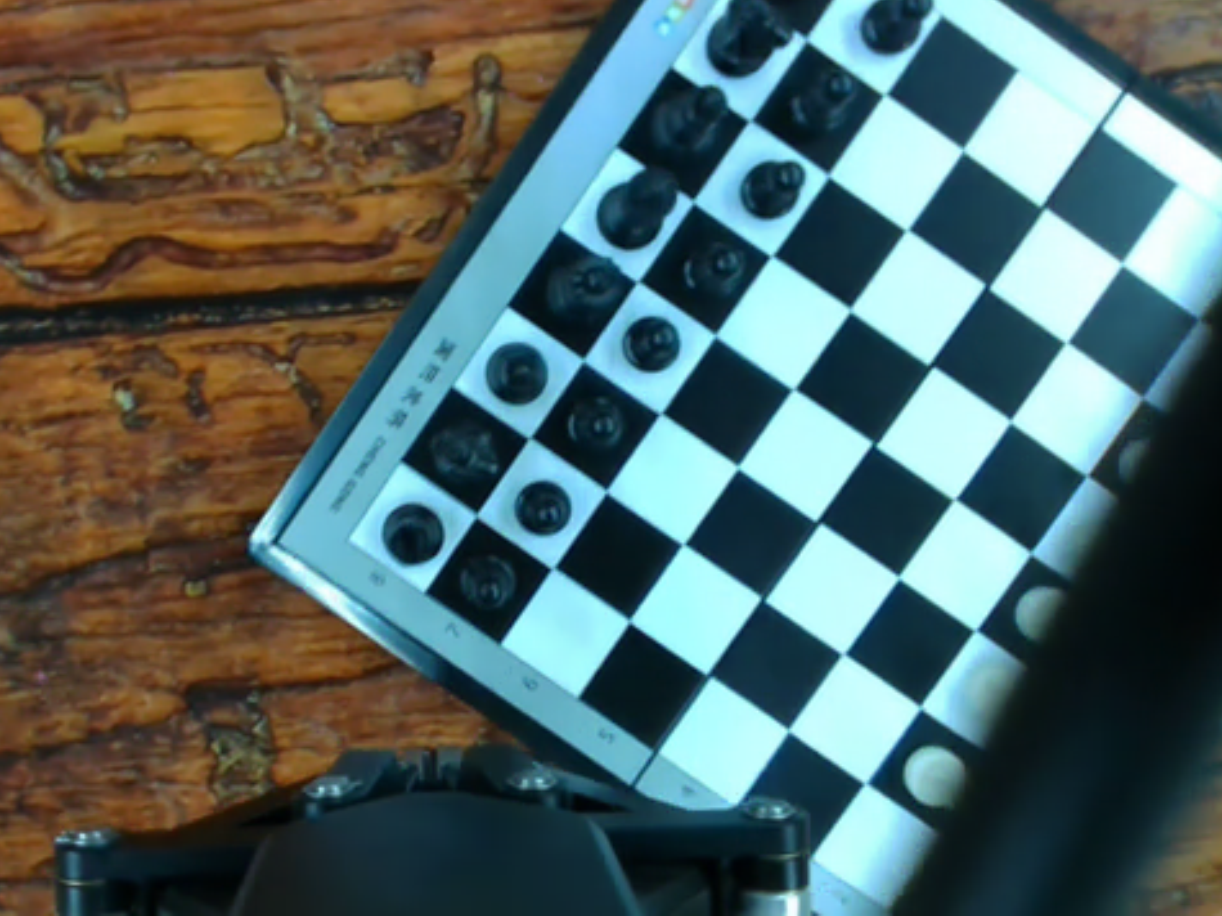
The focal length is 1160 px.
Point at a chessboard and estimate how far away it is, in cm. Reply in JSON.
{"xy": [724, 461], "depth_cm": 27.8}
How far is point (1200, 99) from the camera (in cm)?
28.7
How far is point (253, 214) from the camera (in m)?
0.291
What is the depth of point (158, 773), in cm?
29.9
